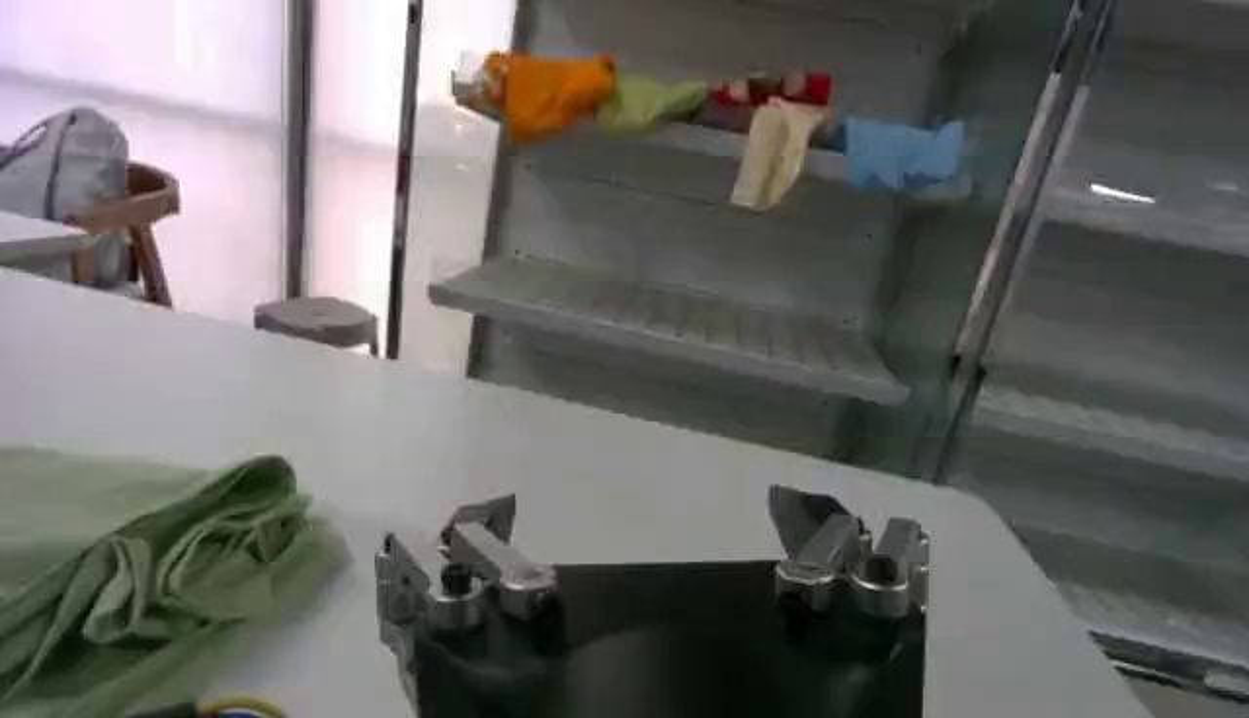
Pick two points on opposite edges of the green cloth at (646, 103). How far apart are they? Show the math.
Actual span ≈ 16.6 cm
Edges: (604, 103), (703, 103)
Span in the image = 703 − 604 = 99 px
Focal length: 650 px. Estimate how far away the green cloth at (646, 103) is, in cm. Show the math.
Distance from the camera = focal length × actual span / span in the image = 650 × 16.6 / 99 = 109.0 cm
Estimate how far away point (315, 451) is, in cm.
48.6
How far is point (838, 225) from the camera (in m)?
1.411
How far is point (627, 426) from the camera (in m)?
0.634
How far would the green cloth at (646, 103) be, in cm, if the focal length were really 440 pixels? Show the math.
Distance from the camera = focal length × actual span / span in the image = 440 × 16.6 / 99 = 73.8 cm
